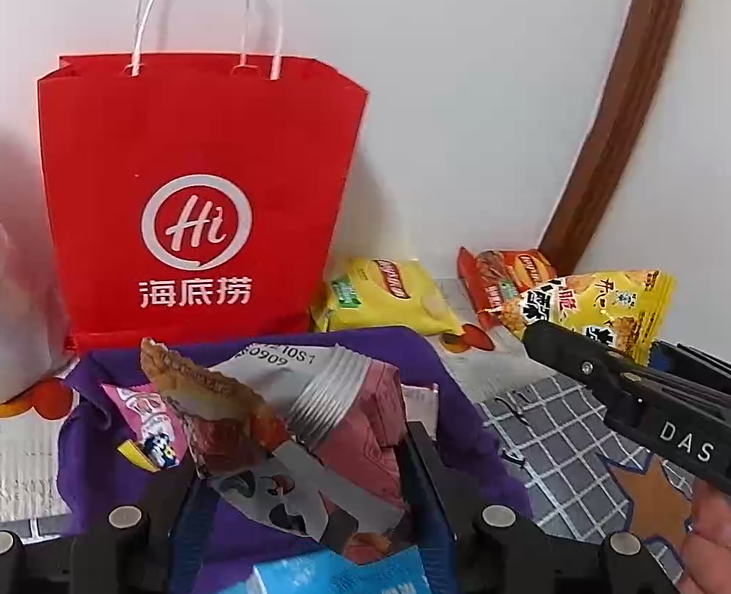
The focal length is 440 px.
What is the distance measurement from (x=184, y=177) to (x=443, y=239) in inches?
15.59

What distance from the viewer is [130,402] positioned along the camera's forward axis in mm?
264

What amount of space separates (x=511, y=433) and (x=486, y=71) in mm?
402

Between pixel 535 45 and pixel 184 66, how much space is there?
0.409 m

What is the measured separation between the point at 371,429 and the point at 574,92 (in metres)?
0.622

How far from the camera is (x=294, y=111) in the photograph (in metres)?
0.282

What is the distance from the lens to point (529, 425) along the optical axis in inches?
17.41

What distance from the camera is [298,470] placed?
0.275 feet

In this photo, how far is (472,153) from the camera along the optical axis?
1.742 ft

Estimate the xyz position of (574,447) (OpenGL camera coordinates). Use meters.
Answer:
(0.237, -0.161, -0.433)

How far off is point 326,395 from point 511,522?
4.7 cm

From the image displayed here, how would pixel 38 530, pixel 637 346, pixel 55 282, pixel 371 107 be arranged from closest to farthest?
pixel 637 346, pixel 38 530, pixel 55 282, pixel 371 107

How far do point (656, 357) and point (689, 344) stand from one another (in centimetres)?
46.5

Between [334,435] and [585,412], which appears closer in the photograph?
[334,435]

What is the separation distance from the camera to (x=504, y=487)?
332 mm

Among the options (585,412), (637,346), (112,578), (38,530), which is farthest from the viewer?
(585,412)

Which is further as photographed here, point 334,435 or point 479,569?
point 334,435

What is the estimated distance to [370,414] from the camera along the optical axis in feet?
0.313

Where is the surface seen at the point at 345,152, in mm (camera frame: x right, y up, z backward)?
(-13, 107, -317)

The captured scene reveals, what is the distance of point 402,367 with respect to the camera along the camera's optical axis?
1.454 feet

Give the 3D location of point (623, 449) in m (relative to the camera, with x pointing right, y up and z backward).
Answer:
(0.320, -0.177, -0.450)

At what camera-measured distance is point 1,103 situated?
0.249 meters
